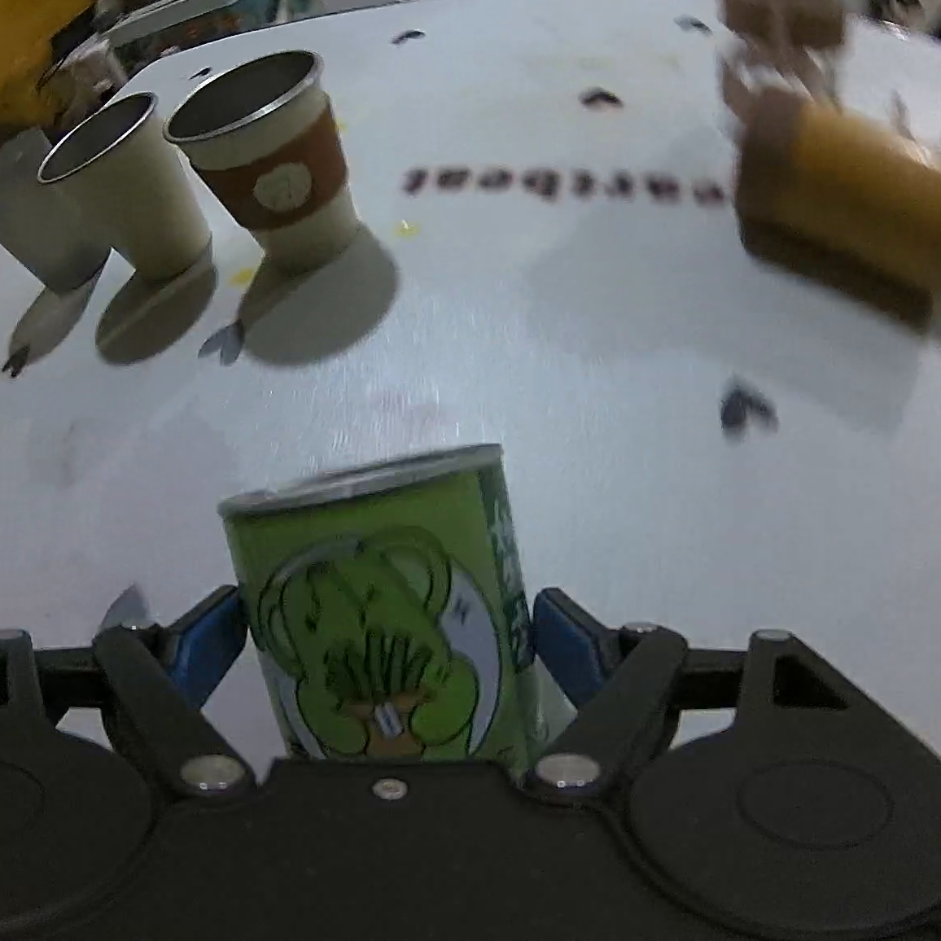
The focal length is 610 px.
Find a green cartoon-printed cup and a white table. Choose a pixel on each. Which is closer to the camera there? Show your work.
Green cartoon-printed cup: pixel (382, 600), depth ≈ 10.7 cm
White table: pixel (545, 339), depth ≈ 25.3 cm
Compare the depths: 10.7 < 25.3
Answer: green cartoon-printed cup
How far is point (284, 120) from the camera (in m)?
0.24
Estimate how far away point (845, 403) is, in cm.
19.7
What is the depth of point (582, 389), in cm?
23.6
